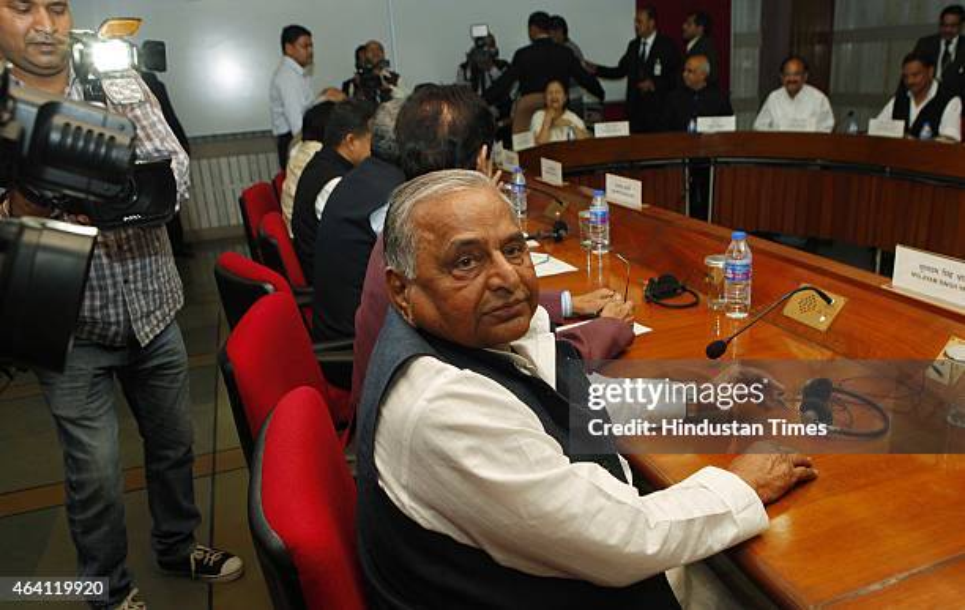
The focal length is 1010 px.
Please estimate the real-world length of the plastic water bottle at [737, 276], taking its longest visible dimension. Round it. Somewhere around 22 centimetres.
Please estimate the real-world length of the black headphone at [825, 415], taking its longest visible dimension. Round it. Somewhere around 19 centimetres.
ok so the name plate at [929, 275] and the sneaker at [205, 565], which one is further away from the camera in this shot Looks like the sneaker.
